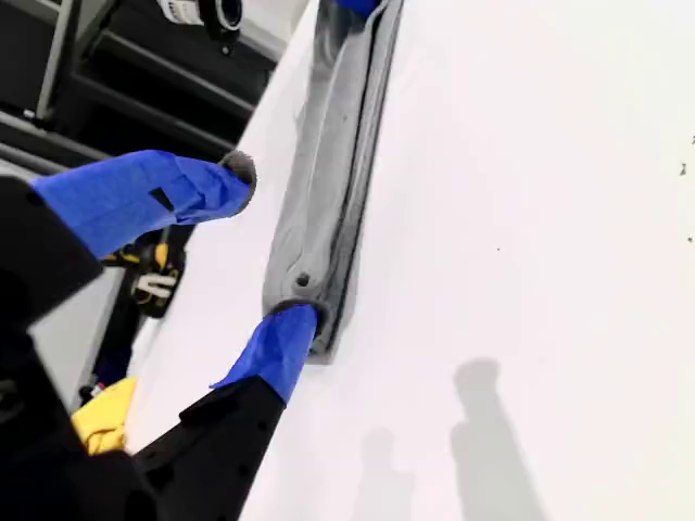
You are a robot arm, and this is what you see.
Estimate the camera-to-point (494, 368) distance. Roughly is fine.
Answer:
About 7 inches from the camera.
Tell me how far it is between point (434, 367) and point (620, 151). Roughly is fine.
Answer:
Around 4 inches.
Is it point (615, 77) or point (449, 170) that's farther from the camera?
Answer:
Point (449, 170) is further away.
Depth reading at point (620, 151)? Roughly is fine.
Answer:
About 6 inches.
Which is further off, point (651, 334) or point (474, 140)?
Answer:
Point (474, 140) is deeper.
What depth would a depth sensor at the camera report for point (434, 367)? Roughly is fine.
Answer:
I'd estimate 8 inches.
